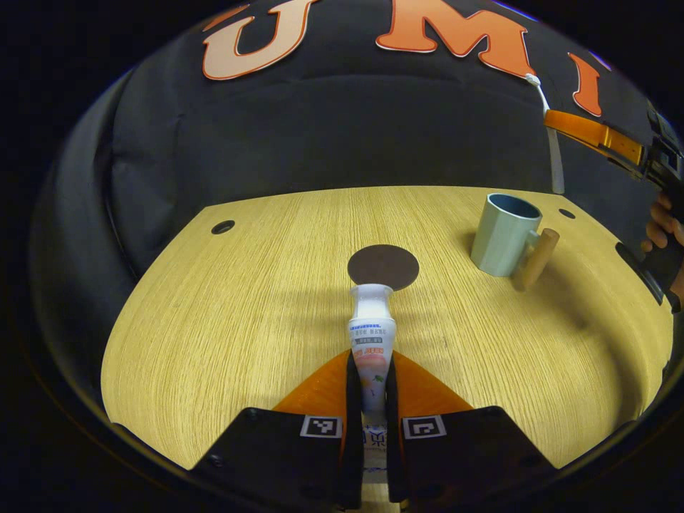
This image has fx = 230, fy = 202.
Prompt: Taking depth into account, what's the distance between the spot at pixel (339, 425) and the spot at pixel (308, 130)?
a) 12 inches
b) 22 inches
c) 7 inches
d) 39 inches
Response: b)

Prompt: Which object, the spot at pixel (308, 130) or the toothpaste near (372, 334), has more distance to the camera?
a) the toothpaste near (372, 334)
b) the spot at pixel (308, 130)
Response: b)

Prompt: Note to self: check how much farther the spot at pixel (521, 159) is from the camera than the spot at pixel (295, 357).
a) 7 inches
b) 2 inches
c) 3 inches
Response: a)

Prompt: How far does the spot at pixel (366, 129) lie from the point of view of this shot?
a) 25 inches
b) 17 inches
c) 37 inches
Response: b)

